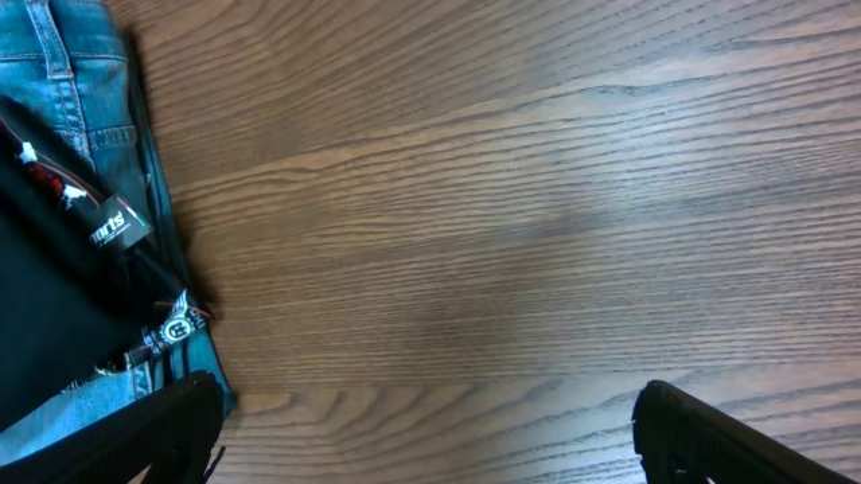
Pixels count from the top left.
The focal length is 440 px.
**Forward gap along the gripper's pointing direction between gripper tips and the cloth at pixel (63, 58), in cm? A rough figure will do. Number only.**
23

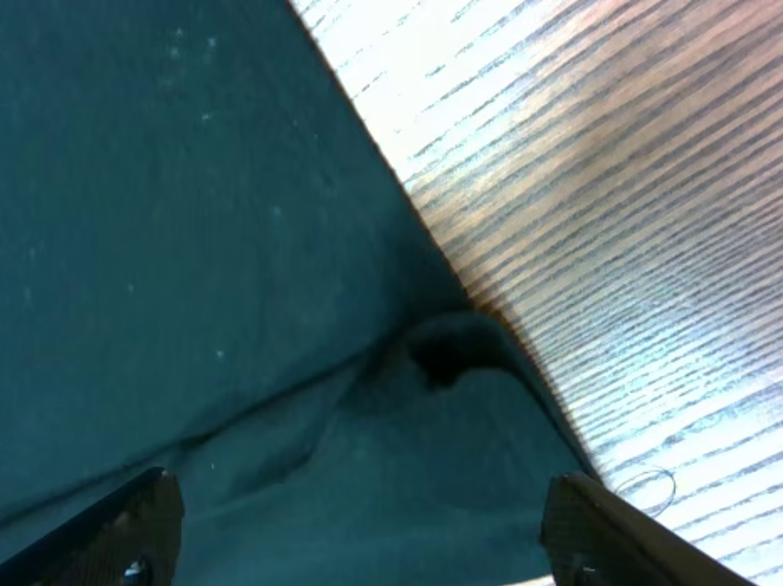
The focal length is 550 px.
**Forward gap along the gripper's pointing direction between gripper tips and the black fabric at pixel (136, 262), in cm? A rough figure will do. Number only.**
13

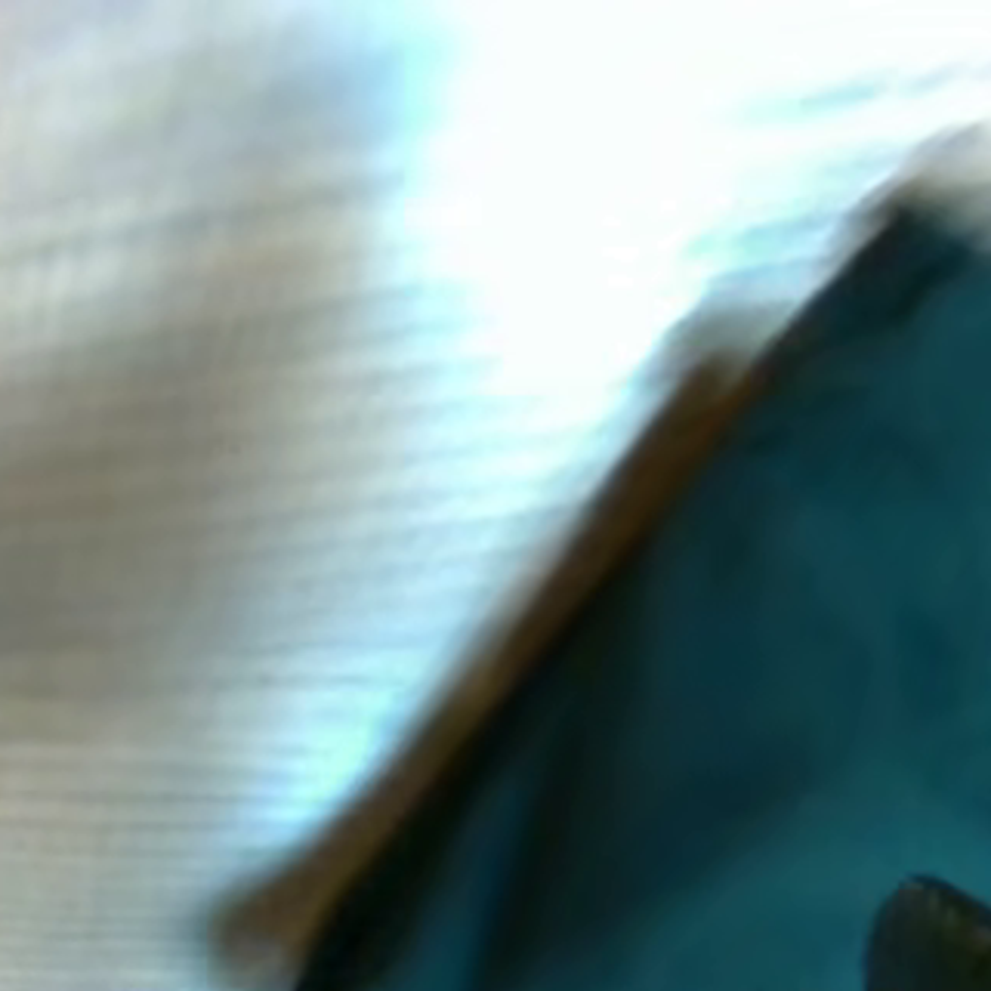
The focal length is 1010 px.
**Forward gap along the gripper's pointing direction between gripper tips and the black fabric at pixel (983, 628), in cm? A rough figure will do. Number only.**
9

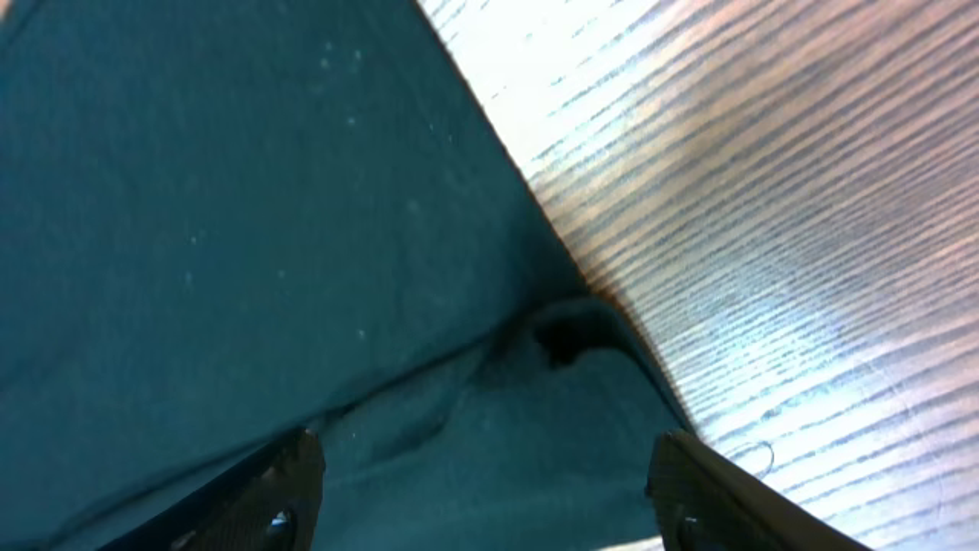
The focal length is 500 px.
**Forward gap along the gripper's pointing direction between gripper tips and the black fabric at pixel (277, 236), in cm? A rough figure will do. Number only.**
13

